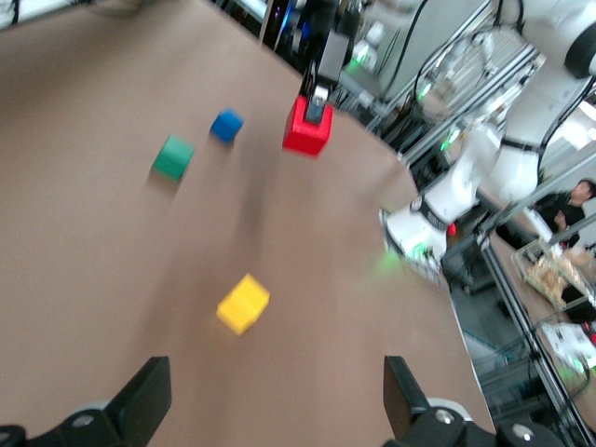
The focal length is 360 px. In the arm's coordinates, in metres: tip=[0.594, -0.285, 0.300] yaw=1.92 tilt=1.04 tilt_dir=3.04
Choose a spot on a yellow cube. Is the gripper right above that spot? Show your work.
Yellow cube: at (243, 306)
Going straight down, the gripper lands: below the picture
Offset right in the picture: about 0.112 m
Offset up in the picture: about 0.224 m
Picture right, in the arm's axes = (cos(yaw), sin(yaw)) = (cos(1.92), sin(1.92)) = (-0.342, 0.940)
Picture up, in the arm's axes = (-sin(yaw), cos(yaw)) = (-0.940, -0.342)
Move = offset right * picture right + offset up * picture up = 0.112 * (-0.342, 0.940) + 0.224 * (-0.940, -0.342) = (-0.249, 0.029) m
Goal = tip + move = (0.594, -0.285) + (-0.249, 0.029) = (0.345, -0.256) m
Length of the move = sqrt((-0.249)^2 + 0.029^2) = 0.251 m
Lined up (within 0.02 m)? 0.251 >= 0.02, so no
